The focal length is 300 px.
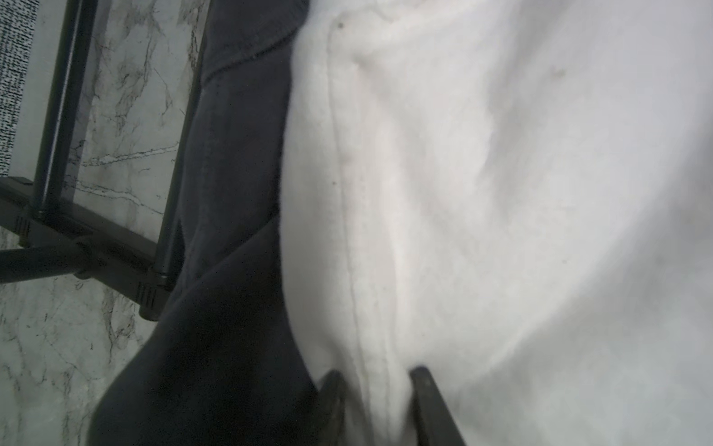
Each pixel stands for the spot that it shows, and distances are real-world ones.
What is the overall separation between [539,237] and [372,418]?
0.204 ft

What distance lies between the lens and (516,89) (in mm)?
82

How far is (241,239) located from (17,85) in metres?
0.414

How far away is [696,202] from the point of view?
78 millimetres

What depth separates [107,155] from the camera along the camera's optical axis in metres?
0.291

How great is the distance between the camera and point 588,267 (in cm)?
8.4

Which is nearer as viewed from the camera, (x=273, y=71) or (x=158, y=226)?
(x=273, y=71)

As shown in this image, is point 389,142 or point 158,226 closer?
point 389,142

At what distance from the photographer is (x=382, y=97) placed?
79 mm

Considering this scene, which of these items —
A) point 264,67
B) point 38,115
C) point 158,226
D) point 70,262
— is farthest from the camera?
point 38,115

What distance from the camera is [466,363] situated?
9.0cm

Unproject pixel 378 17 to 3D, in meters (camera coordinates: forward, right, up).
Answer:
(0.075, 0.006, 0.049)

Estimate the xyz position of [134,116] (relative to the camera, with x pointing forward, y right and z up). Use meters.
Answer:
(0.279, -0.198, 0.090)

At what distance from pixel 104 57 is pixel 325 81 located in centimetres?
33.5

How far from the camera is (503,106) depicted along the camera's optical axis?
3.27 inches

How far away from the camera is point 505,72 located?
8.2cm

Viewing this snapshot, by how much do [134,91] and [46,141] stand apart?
0.084 metres

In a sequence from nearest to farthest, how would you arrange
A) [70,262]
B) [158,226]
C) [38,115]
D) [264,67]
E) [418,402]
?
[418,402], [264,67], [70,262], [158,226], [38,115]

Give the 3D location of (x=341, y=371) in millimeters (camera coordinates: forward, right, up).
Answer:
(78, -4, -35)

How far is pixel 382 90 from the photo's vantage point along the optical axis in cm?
7.8

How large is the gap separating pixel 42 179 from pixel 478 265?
36.5 centimetres

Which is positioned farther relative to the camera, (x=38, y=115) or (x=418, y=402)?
(x=38, y=115)

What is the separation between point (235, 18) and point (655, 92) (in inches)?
4.87
